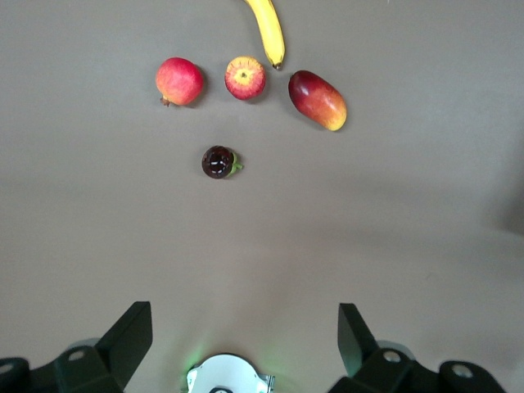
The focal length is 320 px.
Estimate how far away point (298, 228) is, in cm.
65.0
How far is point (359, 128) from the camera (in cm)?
59.5
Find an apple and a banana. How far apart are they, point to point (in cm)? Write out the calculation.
Apple: pixel (246, 77), depth ≈ 52.6 cm
Banana: pixel (268, 28), depth ≈ 53.0 cm
Difference across the image ≈ 9.3 cm
Depth difference = 53.0 - 52.6 = 0.4 cm
Distance = √(difference across the image² + depth difference²) = √(9.3² + 0.4²) = 9.3 cm
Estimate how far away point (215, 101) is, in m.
0.601
